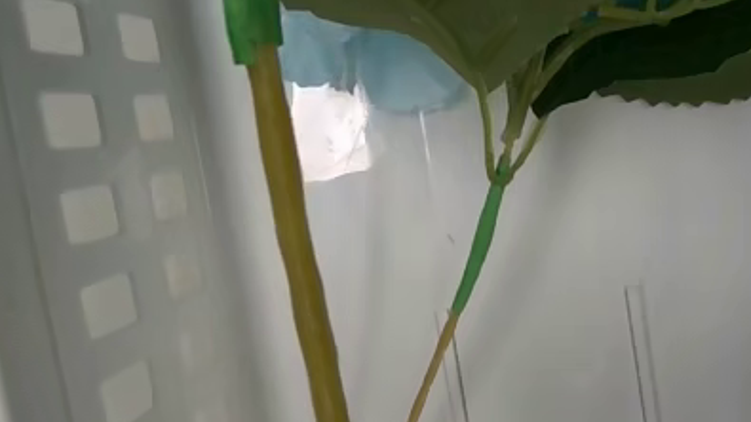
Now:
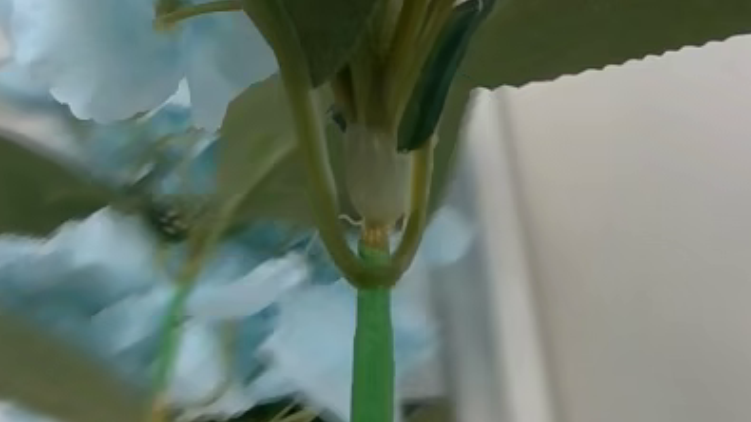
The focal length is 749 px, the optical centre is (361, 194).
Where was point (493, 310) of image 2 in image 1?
out of view
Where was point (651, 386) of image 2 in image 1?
out of view
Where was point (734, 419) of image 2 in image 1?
out of view
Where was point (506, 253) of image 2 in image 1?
out of view
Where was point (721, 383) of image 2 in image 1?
out of view
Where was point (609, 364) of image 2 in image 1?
out of view
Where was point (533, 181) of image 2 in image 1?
out of view
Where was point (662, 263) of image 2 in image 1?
out of view
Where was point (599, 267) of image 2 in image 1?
out of view
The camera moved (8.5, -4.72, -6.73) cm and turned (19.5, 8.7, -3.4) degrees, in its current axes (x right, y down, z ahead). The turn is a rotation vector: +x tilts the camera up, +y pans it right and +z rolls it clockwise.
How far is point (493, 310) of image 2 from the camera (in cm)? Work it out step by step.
In image 1: out of view, so can't triangulate
Depth by eye ≈ 27.8 cm
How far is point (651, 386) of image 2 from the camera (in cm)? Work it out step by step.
In image 1: out of view, so can't triangulate
Depth by eye ≈ 30.6 cm
